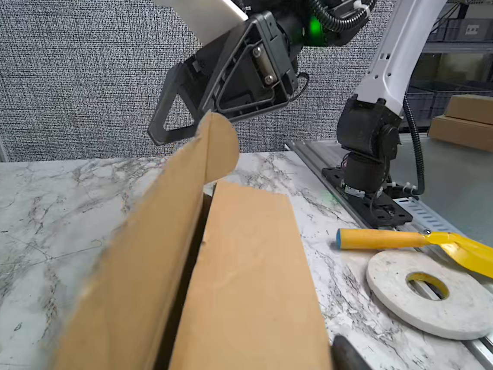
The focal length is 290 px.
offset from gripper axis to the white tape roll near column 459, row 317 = Right: 21.9 cm, down: 14.5 cm.
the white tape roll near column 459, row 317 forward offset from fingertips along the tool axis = 13.5 cm.
